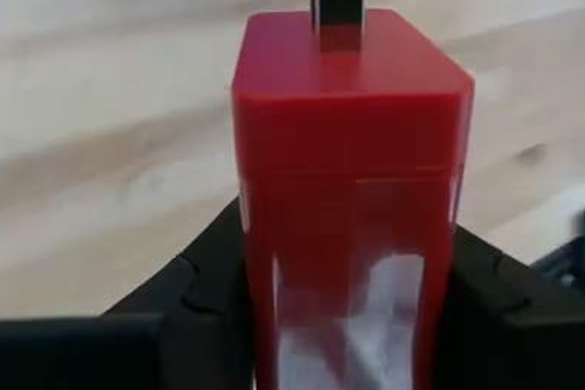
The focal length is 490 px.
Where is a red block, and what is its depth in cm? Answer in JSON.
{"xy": [347, 152], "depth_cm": 5.8}
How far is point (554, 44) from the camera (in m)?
0.363
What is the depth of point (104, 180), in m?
0.221
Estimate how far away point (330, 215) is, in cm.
6.1
